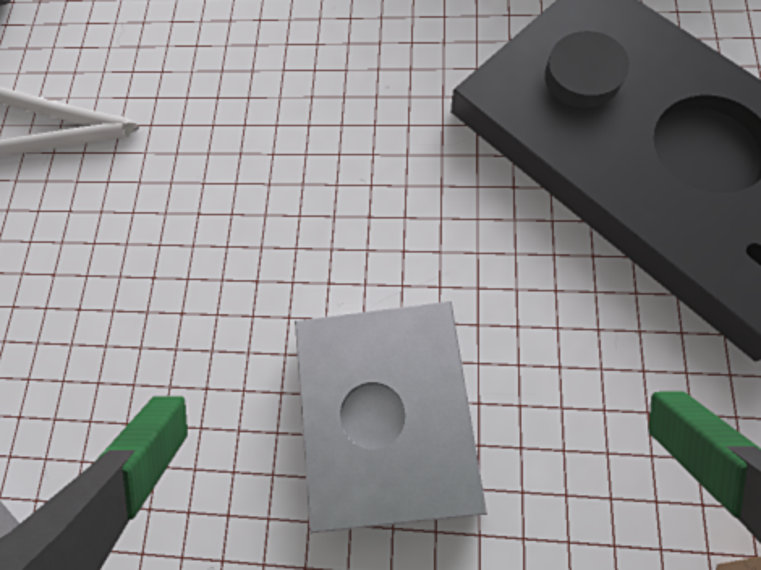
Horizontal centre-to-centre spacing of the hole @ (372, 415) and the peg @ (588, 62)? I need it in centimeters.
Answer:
13.4
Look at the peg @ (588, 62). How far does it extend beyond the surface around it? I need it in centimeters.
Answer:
0.7
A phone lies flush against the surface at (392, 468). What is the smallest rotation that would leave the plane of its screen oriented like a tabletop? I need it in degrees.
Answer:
0
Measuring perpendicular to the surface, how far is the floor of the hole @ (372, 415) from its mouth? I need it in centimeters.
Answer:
0.4
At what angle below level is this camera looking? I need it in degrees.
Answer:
72
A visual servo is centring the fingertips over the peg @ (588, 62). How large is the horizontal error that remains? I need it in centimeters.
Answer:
13.0
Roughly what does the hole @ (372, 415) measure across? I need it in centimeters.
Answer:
1.9
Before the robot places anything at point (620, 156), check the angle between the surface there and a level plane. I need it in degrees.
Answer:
0
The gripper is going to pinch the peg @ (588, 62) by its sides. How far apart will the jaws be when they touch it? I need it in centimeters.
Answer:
2.6
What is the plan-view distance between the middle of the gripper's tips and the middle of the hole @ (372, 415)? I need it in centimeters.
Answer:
1.2
